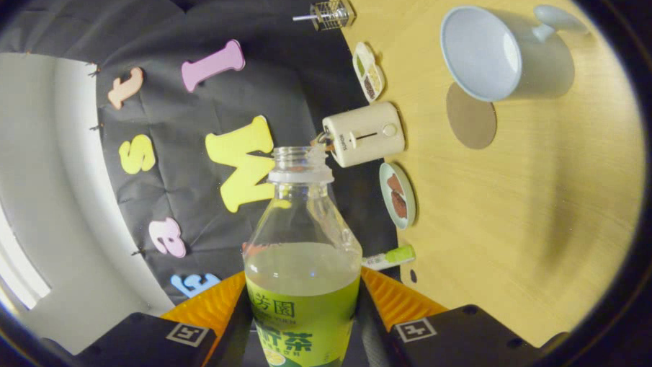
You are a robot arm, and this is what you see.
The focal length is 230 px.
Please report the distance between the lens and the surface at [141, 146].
77.9 cm.

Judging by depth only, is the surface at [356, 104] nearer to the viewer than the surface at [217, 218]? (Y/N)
Y.

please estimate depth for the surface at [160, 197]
85.1 cm.

